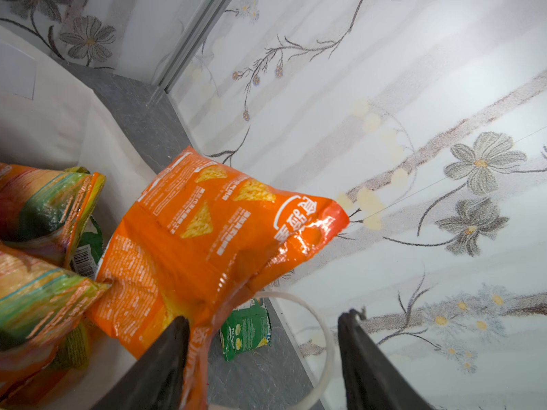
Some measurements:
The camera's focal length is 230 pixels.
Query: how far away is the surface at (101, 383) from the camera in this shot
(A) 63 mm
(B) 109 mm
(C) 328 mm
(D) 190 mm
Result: (D) 190 mm
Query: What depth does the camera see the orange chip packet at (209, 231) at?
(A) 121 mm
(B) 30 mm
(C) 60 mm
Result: (A) 121 mm
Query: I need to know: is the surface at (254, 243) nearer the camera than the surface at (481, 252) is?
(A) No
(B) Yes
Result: (B) Yes
